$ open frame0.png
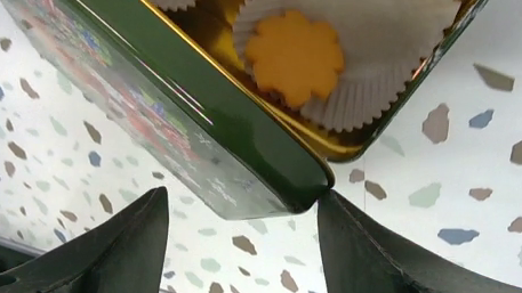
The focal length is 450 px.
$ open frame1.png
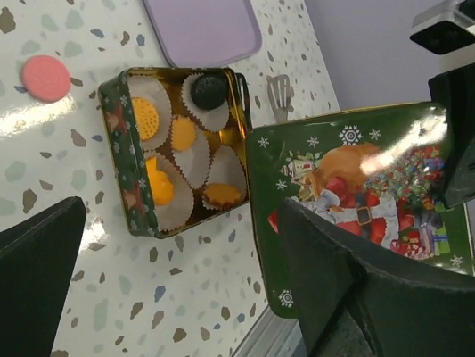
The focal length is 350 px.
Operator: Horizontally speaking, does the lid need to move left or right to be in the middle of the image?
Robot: left
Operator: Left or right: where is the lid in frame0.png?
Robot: left
